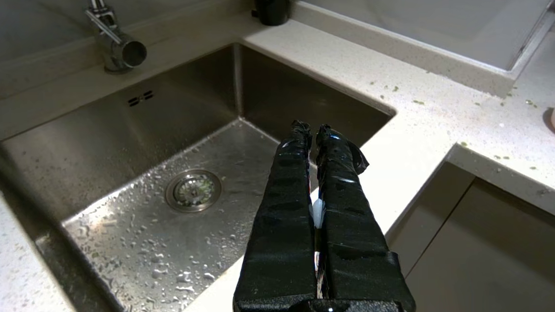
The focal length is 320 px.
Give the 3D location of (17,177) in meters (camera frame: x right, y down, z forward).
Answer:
(-0.412, 0.035, 0.508)

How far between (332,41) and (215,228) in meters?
0.47

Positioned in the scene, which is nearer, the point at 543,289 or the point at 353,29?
the point at 543,289

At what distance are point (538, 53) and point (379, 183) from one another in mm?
591

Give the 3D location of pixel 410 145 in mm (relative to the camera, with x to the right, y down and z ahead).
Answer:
(199, -15, 472)

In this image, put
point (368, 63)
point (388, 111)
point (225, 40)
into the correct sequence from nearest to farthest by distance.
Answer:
point (388, 111) → point (368, 63) → point (225, 40)

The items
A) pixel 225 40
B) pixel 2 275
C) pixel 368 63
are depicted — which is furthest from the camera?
pixel 225 40

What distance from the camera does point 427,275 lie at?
0.70 metres

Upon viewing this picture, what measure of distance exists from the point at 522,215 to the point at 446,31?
0.34 m

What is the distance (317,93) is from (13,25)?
0.52 metres

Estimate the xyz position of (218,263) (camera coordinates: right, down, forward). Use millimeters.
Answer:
(-102, 190, 556)

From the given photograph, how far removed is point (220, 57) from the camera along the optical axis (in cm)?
71.1

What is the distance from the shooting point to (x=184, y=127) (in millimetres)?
723

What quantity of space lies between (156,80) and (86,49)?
0.13 meters

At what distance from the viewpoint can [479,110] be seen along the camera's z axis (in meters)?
0.54

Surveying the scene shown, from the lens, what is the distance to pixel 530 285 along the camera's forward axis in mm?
536

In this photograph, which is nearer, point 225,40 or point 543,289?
point 543,289

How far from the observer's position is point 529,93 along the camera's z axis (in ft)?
1.92

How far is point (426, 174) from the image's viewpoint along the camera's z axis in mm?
432

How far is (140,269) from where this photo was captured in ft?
1.78

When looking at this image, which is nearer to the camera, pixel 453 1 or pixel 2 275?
pixel 2 275

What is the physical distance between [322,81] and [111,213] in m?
0.48

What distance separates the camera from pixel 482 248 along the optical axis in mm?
565
